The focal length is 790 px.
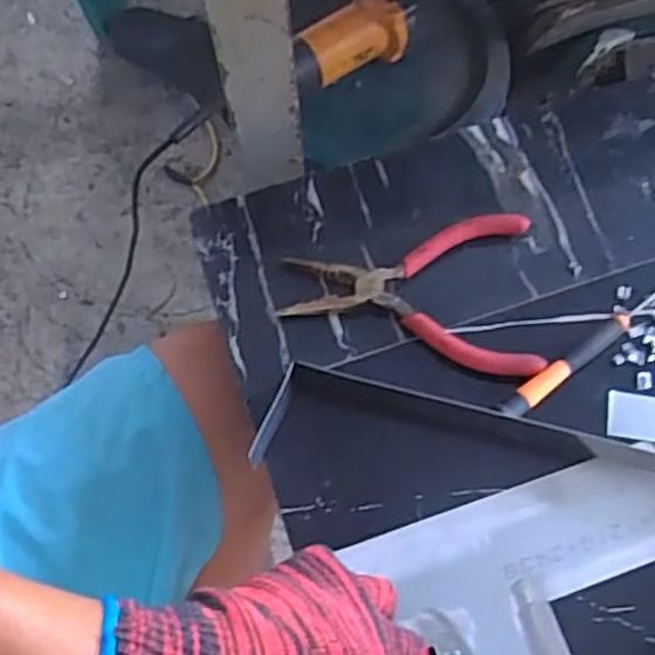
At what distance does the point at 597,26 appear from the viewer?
34.18 inches

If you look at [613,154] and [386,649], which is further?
[613,154]

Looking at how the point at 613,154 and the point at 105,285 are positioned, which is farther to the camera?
the point at 105,285

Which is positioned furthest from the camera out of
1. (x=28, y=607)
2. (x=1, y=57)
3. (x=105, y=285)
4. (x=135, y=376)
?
(x=1, y=57)

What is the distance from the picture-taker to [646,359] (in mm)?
432

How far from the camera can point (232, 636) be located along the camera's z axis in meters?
0.304

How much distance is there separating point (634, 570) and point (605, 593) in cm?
1.9

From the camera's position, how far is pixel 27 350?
110.3 centimetres

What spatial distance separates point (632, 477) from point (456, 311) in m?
0.131

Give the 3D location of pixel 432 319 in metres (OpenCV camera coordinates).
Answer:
(0.059, -0.004, 0.437)

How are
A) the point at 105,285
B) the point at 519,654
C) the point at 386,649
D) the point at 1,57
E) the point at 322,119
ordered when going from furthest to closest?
the point at 1,57
the point at 105,285
the point at 322,119
the point at 519,654
the point at 386,649

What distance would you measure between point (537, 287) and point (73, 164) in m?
0.948

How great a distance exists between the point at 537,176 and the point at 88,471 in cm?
32.7

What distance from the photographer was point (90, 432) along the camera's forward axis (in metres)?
0.484

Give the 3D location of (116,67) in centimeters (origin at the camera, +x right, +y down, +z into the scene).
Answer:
(-33.4, -41.4, 128.8)

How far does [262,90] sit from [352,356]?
223mm

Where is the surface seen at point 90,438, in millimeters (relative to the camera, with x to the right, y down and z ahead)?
(-142, 67, 482)

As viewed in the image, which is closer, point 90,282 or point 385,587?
point 385,587

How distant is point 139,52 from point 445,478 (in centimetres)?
108.5

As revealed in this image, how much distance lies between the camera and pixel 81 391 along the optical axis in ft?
1.665

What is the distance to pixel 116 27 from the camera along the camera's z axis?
50.86 inches

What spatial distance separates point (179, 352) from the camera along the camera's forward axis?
0.524 meters

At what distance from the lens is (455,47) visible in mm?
864
